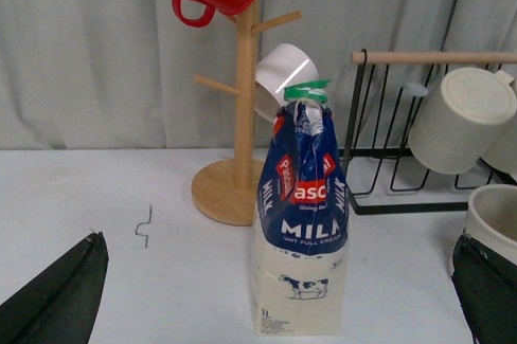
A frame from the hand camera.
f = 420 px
<question>Are the gripper and the green cap aligned to within 5 centimeters?</question>
<answer>No</answer>
<question>The green cap — how far ahead of the fingertips along the approach axis? Give it in cm.</question>
<answer>19.6 centimeters</answer>
